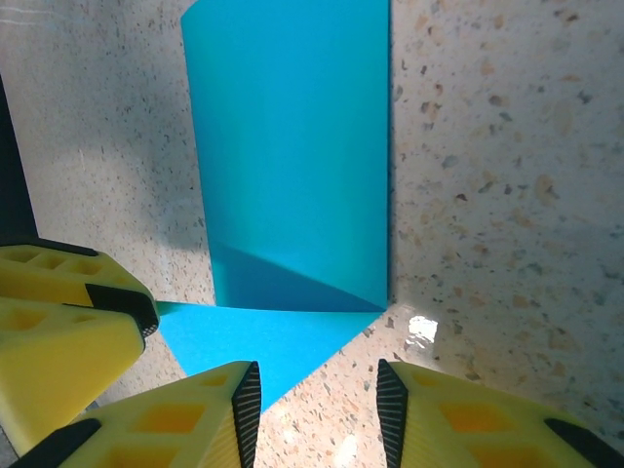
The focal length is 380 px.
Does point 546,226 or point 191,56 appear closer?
point 546,226

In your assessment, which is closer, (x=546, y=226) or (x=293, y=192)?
(x=546, y=226)

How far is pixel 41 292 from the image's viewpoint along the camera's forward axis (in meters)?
0.129

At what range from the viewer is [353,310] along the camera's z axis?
0.375 ft

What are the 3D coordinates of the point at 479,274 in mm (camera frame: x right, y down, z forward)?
(37, 8, 84)

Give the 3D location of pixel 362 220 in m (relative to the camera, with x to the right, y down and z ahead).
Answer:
(0.013, -0.005, 0.105)

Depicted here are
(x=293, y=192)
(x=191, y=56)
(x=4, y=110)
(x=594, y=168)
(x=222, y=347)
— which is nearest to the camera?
(x=594, y=168)

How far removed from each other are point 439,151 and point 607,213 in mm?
34

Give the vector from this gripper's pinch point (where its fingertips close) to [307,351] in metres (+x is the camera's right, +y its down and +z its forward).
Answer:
(-0.003, 0.006, 0.042)

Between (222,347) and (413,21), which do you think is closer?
(413,21)

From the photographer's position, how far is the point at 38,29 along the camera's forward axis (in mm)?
323

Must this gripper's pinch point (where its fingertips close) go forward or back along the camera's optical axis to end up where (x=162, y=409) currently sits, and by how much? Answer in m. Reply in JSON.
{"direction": "back", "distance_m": 0.023}

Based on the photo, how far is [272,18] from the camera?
11.5 cm

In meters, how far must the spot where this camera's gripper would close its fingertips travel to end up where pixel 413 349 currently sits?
0.027

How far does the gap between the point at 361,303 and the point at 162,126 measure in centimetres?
13.6

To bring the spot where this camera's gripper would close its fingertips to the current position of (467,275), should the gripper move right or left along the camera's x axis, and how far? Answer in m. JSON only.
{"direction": "right", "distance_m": 0.033}

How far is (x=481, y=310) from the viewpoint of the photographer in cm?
8.5

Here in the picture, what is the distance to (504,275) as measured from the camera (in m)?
0.080

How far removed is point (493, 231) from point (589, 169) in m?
0.020

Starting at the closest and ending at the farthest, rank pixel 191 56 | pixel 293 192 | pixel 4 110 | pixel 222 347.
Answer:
pixel 293 192, pixel 191 56, pixel 222 347, pixel 4 110

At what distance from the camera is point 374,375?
0.373 feet

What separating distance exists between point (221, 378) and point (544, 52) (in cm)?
8.8

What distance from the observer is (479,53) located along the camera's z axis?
0.075 m

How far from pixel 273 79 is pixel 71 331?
95 mm

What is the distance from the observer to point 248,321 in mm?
161

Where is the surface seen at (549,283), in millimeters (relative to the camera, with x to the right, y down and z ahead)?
(46, 9, 74)

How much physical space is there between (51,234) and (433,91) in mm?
541
